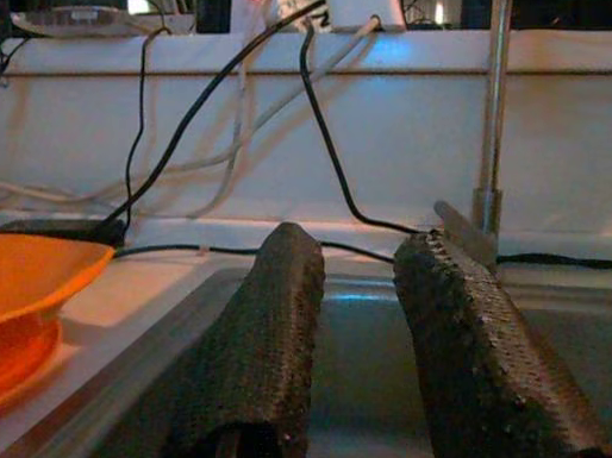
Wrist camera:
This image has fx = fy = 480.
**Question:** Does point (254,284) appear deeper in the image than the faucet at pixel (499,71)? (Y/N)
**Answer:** N

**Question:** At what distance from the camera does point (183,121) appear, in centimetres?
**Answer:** 44.9 centimetres

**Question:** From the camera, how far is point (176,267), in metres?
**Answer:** 0.503 metres

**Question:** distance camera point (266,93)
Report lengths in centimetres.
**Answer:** 48.8 centimetres

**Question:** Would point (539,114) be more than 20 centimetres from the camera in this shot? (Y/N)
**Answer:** Y

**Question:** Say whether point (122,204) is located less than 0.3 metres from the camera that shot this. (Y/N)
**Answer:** N

